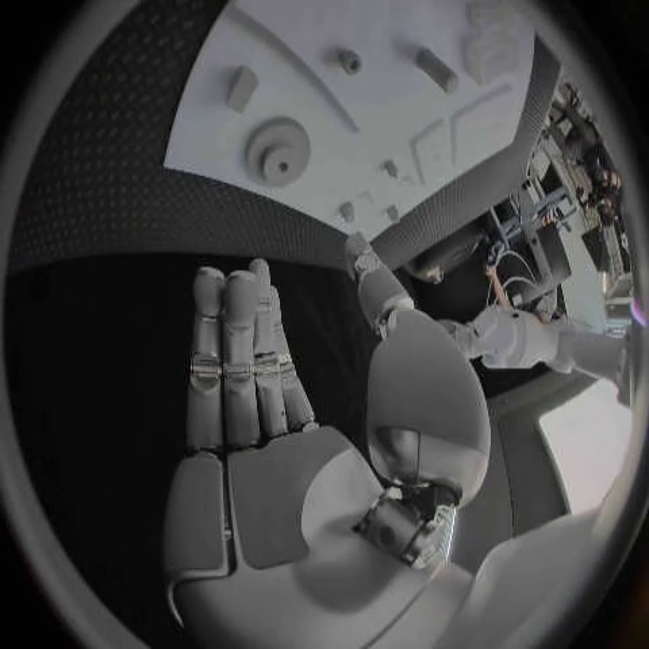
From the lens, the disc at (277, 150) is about 12.5 cm away.
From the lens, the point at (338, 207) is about 25.3 cm away.
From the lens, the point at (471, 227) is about 98.9 cm away.
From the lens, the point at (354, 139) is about 15.4 cm away.
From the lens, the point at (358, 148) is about 16.5 cm away.
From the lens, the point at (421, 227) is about 43.6 cm away.
